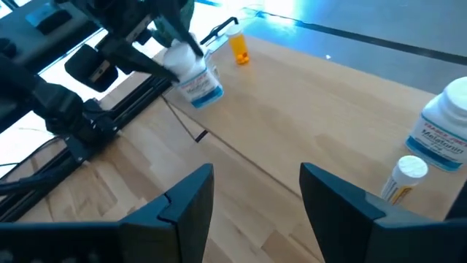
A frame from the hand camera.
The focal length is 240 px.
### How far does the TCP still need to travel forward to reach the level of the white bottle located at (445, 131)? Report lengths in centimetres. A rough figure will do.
9 centimetres

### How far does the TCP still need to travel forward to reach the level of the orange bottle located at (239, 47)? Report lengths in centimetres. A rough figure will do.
32 centimetres

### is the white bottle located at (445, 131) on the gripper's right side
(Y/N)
Y

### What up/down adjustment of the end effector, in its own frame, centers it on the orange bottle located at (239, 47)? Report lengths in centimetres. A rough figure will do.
5 centimetres up

